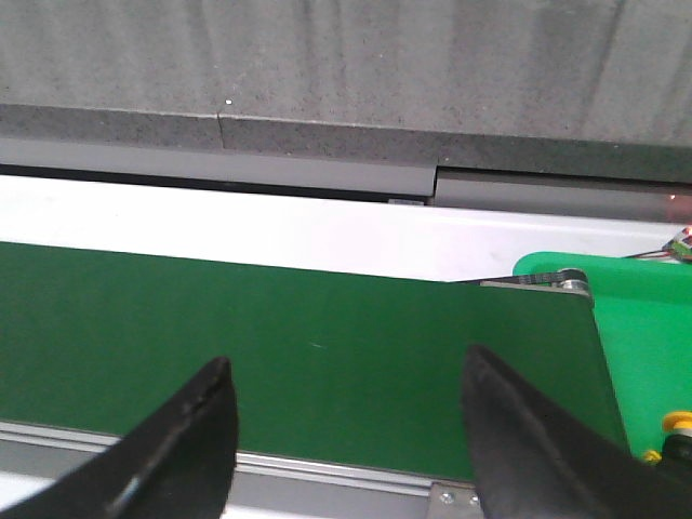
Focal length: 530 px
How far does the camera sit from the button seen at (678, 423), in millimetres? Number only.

355

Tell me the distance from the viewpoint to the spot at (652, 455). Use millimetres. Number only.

349

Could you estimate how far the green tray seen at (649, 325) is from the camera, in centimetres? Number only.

44.8

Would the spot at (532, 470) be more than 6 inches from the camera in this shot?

no

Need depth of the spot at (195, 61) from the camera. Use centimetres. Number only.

62.2

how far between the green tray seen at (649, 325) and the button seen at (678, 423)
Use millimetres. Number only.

111

